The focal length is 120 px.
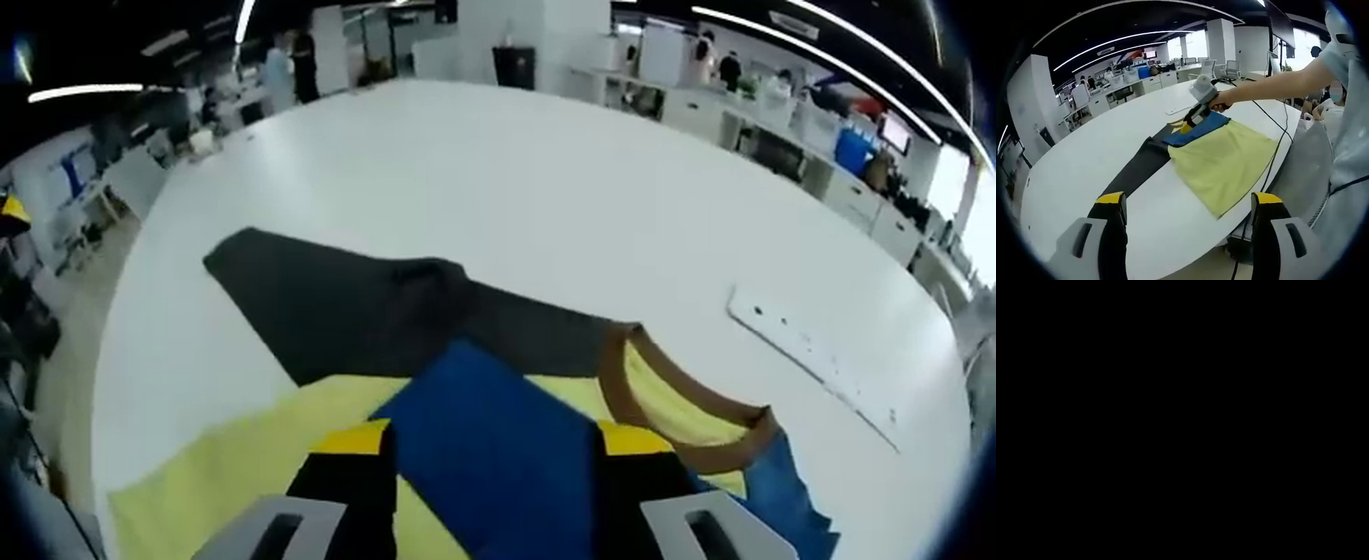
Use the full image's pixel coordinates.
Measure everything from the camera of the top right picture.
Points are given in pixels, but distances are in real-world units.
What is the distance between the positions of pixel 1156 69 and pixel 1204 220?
2.72m

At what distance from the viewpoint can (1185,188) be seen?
315 mm

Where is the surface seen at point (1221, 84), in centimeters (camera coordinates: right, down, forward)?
(33.2, -56.4, 110.2)

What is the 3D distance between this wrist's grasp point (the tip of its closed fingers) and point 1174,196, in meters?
0.20

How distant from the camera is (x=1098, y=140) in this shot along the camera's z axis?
0.56m

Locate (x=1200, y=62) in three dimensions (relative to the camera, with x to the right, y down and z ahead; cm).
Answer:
(46.8, -295.9, 392.8)

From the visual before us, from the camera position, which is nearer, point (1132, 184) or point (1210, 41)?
point (1132, 184)

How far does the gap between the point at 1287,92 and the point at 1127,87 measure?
351.3 centimetres

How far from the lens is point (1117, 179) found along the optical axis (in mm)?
355

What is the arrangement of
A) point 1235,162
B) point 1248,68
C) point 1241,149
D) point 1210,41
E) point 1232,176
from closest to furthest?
point 1232,176 → point 1235,162 → point 1241,149 → point 1210,41 → point 1248,68

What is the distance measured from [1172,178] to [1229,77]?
3.85 metres

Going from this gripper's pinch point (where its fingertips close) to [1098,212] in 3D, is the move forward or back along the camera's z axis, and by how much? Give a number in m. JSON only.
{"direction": "back", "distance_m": 0.063}

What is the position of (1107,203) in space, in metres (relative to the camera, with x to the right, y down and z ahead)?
(-0.066, 0.051, 0.075)

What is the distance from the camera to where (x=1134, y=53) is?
5423 millimetres

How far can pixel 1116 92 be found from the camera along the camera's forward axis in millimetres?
2702

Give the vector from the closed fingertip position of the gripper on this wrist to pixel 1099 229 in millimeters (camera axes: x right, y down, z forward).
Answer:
(-52, 5, -78)

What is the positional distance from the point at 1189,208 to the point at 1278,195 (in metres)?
0.25

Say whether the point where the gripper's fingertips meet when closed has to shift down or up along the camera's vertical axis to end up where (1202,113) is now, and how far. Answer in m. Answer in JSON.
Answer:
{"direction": "up", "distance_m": 0.130}

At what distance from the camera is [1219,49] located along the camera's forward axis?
3.34m

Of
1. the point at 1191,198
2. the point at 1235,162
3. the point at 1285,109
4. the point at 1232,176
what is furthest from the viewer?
the point at 1285,109

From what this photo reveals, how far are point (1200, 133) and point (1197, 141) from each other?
0.145 feet

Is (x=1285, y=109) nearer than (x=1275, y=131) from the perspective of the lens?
No

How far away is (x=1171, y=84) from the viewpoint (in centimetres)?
252.6

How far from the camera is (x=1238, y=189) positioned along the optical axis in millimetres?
289

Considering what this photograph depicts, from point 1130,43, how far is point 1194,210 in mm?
7434

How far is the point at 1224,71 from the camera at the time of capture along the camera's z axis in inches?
131.78
